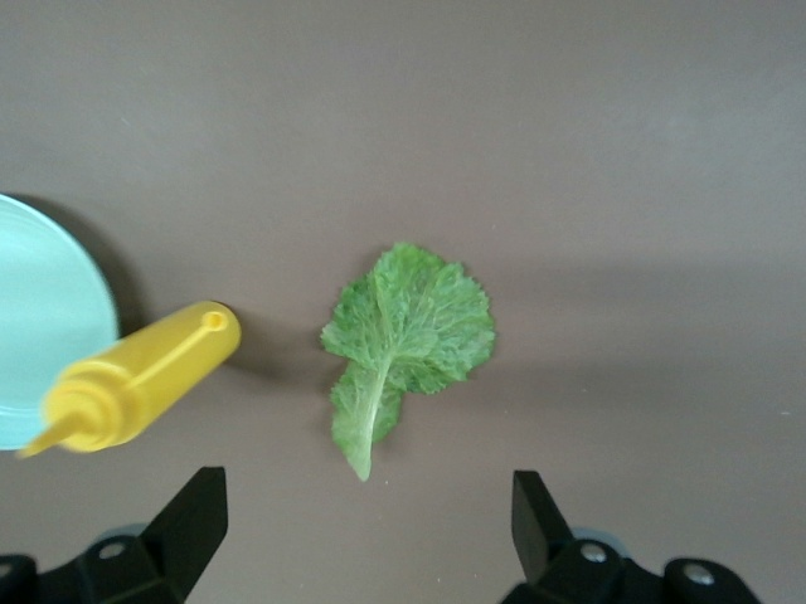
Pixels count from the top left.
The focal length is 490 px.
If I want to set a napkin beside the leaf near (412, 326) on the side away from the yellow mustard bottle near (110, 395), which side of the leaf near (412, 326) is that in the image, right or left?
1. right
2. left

1

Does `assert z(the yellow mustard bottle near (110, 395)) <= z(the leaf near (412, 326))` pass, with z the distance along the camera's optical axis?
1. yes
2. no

1

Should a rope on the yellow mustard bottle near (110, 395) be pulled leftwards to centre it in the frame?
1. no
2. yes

1

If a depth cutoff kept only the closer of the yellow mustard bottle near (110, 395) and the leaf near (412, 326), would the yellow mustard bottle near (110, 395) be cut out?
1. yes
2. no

2

